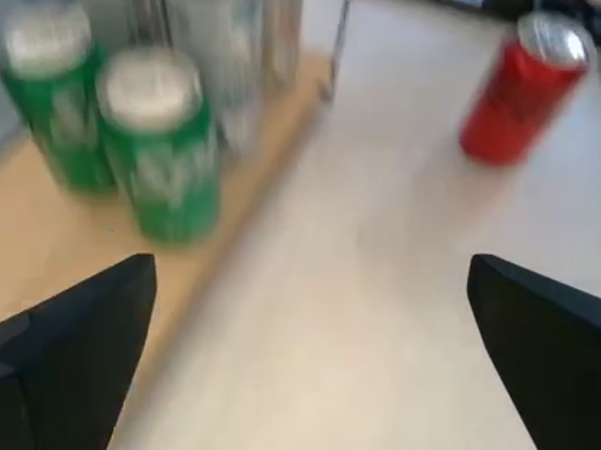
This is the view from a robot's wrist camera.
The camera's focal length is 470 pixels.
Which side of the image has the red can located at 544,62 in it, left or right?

right

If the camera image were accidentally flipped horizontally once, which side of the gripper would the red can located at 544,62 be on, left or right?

left

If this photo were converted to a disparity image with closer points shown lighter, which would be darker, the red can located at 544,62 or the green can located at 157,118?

the red can

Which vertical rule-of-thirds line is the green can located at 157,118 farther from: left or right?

right

